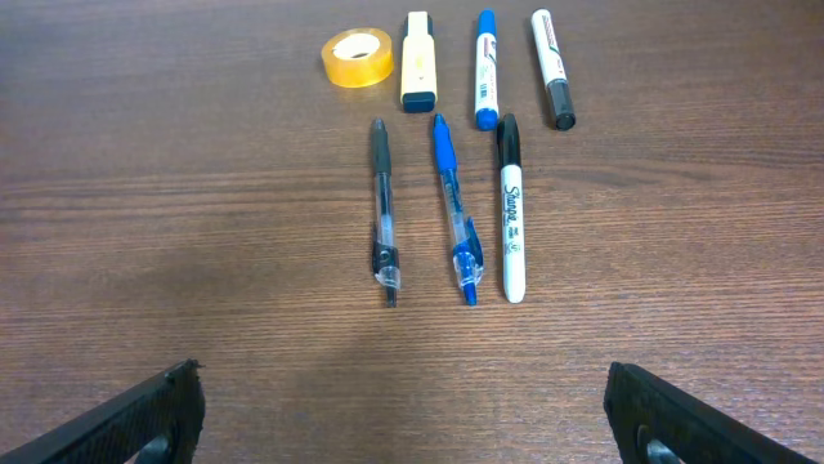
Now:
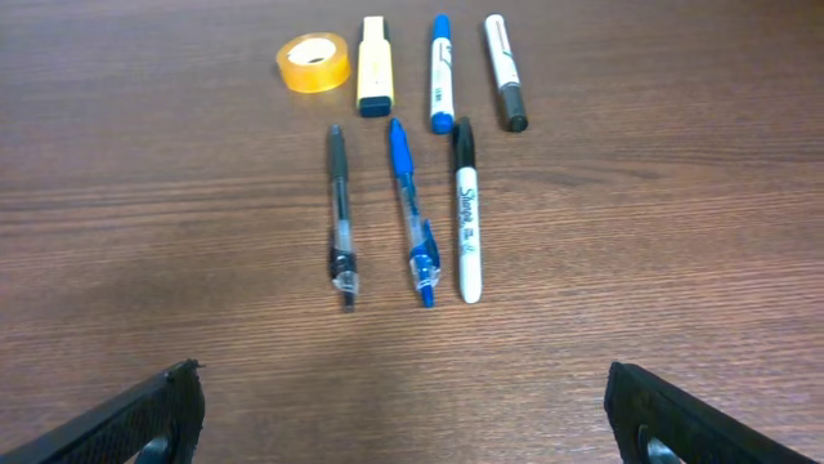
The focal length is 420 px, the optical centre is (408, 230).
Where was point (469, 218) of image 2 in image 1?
[513, 216]
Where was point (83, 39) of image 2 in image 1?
[137, 35]
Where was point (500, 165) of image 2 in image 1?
[545, 163]
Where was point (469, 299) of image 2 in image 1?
[513, 299]
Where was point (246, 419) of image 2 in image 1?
[289, 407]
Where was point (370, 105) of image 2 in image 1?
[413, 100]
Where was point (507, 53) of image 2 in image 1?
[554, 49]
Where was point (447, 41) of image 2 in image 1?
[492, 37]
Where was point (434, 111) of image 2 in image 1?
[479, 107]
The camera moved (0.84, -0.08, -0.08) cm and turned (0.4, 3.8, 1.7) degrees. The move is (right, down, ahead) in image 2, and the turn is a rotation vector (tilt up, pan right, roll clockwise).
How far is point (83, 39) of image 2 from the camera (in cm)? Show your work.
Match in image 1: (137, 35)
Lens distortion: small
Without the rotation = (137, 35) rotated by (-0.4, -3.8, -1.7) degrees = (91, 38)
Disparity in x = 91 - 83 = 8 px, too small to triangulate
Depth ≈ 38.7 cm
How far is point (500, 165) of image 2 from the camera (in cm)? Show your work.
Match in image 1: (545, 163)
Lens distortion: small
Without the rotation = (545, 163) rotated by (-0.4, -3.8, -1.7) degrees = (513, 164)
Disparity in x = 513 - 500 = 13 px
Pixels from centre = 513 - 408 = 105 px
Depth = (focal length × move right - pixels from centre × move ahead) / disparity = (420 × 0.84 - 105 × (-0.08)) / 13 = (352.8 - (-8.4)) / 13 = 361.2 / 13 = 27.8 cm
